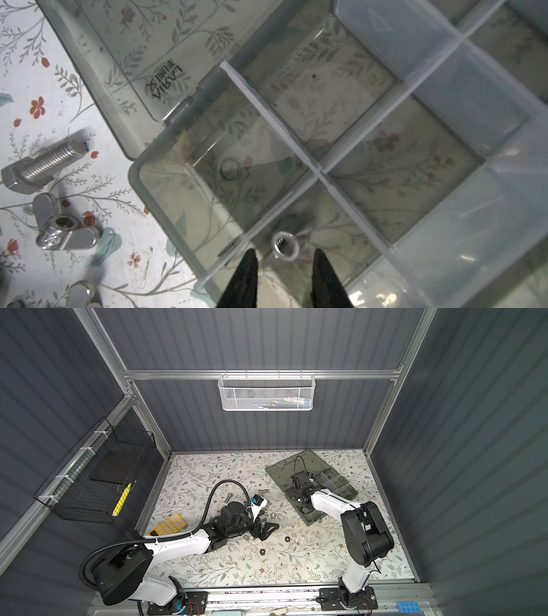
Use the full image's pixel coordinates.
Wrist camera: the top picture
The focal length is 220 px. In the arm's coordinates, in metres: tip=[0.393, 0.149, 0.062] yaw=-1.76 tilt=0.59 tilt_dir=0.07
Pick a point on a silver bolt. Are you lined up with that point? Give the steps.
Silver bolt: at (42, 164)
Where the gripper would land: (295, 226)
Offset right in the image: about -0.186 m
Offset up in the image: about 0.040 m
Image right, in the arm's axes = (cos(yaw), sin(yaw)) = (cos(-1.76), sin(-1.76)) = (-0.188, -0.982)
Image up, in the arm's axes = (-sin(yaw), cos(yaw)) = (0.982, -0.188)
Move = offset right * image right + offset up * image up = -0.186 * (-0.188, -0.982) + 0.040 * (0.982, -0.188) = (0.074, 0.175) m
Target = tip + move = (0.393, 0.149) + (0.074, 0.175) = (0.467, 0.324) m
Distance to move = sqrt(0.074^2 + 0.175^2) = 0.190 m
Lined up (within 0.02 m)? 0.190 >= 0.02, so no
